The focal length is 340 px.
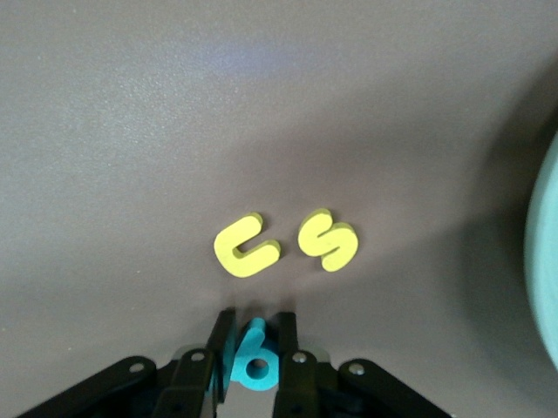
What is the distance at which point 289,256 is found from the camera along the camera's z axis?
0.149 m

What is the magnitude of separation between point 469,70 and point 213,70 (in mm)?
98

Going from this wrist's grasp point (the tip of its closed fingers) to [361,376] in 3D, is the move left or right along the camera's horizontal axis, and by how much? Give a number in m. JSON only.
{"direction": "right", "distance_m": 0.036}

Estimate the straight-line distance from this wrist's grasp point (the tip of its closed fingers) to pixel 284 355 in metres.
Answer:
0.047

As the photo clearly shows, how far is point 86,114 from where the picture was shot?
0.459 ft

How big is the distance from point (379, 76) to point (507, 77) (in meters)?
0.048

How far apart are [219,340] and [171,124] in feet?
0.292

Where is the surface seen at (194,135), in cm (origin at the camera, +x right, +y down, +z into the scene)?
(-3.6, -3.1, 13.9)

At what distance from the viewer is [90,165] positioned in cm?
14.5

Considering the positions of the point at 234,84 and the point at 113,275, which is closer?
the point at 234,84

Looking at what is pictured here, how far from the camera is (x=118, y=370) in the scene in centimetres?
10.8

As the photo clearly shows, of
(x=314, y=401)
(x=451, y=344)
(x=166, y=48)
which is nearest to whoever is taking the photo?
(x=314, y=401)

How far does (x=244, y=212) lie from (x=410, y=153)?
7.2 centimetres

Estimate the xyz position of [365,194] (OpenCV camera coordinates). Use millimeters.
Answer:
(35, -7, 140)

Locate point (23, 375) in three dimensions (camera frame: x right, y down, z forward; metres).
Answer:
(-0.134, 0.086, 0.175)

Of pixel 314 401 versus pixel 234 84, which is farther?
pixel 234 84

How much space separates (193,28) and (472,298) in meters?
0.162

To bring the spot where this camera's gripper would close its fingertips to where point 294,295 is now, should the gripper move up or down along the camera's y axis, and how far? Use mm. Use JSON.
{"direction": "up", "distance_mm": 21}

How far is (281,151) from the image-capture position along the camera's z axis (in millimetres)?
138

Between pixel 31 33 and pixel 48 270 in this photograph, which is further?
pixel 48 270

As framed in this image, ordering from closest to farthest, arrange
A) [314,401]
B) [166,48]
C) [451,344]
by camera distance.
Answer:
[314,401] < [166,48] < [451,344]

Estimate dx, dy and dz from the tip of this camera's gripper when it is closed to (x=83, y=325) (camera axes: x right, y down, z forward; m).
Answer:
(-0.087, -0.003, 0.001)

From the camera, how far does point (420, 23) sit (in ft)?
0.406

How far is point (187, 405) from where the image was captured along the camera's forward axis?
8.8cm

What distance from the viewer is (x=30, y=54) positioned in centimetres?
13.6

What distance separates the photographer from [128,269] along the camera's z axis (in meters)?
0.156

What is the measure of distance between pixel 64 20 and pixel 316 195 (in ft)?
0.399
